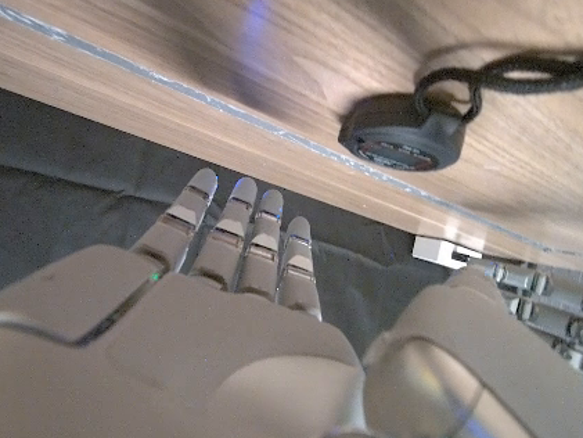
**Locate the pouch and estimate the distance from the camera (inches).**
This photo doesn't show any pouch.

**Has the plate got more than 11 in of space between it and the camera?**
This image doesn't seem to have a plate in it.

**So how far away from us is pixel (531,6) in this picture? No need to be exact.**
~4 in

**Point to the stopwatch, then give the depth in inches.**
(402,130), 6 in

